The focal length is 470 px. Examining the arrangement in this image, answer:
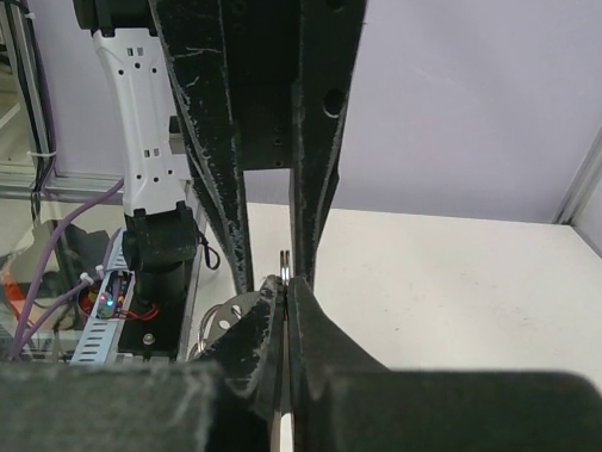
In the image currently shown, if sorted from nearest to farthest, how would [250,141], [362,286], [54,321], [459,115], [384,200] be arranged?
[250,141] → [54,321] → [362,286] → [459,115] → [384,200]

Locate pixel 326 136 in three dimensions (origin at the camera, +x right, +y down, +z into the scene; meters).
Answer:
(0.009, -0.031, 0.163)

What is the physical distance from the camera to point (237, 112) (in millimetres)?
187

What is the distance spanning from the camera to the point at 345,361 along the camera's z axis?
0.081 m

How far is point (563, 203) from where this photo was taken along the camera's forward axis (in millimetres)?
957

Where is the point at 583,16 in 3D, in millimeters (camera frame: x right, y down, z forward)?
(450, -334, 744)

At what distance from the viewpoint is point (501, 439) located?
0.031 meters

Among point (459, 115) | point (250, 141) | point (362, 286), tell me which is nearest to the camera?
point (250, 141)

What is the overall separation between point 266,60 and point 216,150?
1.55 inches

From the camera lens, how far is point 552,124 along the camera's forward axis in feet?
2.802

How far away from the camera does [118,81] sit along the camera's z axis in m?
0.467

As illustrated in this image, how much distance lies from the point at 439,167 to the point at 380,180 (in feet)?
0.370

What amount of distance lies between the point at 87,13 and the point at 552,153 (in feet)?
2.694

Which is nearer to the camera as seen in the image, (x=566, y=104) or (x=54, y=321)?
(x=54, y=321)

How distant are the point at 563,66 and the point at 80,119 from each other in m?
0.826

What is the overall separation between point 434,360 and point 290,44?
51.4 centimetres

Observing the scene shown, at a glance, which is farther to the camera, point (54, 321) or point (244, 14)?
point (54, 321)

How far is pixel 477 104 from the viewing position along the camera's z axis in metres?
0.821

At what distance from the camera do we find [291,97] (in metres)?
0.178

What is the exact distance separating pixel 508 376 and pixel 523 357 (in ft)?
2.179

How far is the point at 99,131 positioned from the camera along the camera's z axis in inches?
31.43

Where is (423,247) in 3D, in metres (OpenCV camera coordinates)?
(0.208, 0.037, 0.793)

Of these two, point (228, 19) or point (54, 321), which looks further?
point (54, 321)
